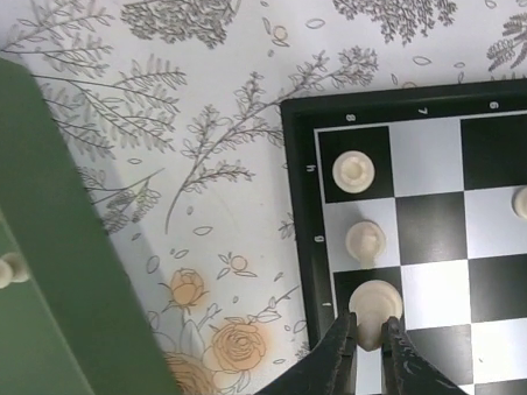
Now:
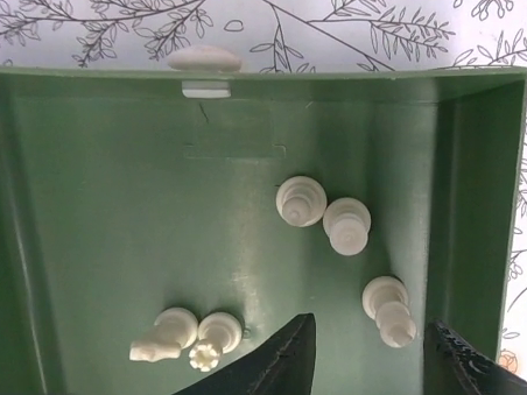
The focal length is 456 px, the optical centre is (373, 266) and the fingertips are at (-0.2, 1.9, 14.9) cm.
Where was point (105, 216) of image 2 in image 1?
out of view
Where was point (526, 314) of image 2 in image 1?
[184, 230]
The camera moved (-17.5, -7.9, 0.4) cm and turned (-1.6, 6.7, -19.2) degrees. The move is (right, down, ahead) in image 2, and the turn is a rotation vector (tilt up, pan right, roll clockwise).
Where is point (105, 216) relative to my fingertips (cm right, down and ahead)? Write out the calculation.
Match in image 1: out of view, so can't triangulate
Estimated depth ≈ 18.0 cm
Right of the camera = (x − centre x) × depth / focal length = (105 − 373) × 18.0 / 456 = -10.6 cm
Down from the camera = (y − centre y) × depth / focal length = (216 − 266) × 18.0 / 456 = -2.0 cm
From the fingertips = (right, down, depth) − fingertips = (-10.6, -2.0, 18.0) − (-0.2, 1.9, 14.9) = (-10.4, -3.9, 3.1) cm
Is that point where the fingertips would close? no
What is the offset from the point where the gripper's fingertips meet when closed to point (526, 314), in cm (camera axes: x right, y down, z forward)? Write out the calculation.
Match in image 1: (184, 230)
Lens distortion: small
Without the rotation = (184, 230) rotated by (1.6, -6.7, 19.2) degrees = (144, 142)
Disparity in x = 144 − 526 = -382 px
Pixels from centre = 144 − 373 = -229 px
Depth = (focal length × move right − pixels from centre × move ahead) / disparity = (456 × (-17.5) − (-229) × 0.4) / (-382) = (-7980 − (-91.6)) / (-382) = -7888.4 / (-382) = 20.7 cm
Right of the camera = (x − centre x) × depth / focal length = (526 − 373) × 20.7 / 456 = 6.9 cm
Down from the camera = (y − centre y) × depth / focal length = (314 − 266) × 20.7 / 456 = 2.2 cm
From the fingertips = (right, down, depth) − fingertips = (6.9, 2.2, 20.7) − (-0.2, 1.9, 14.9) = (7.1, 0.3, 5.8) cm
Is that point where the fingertips would close? no
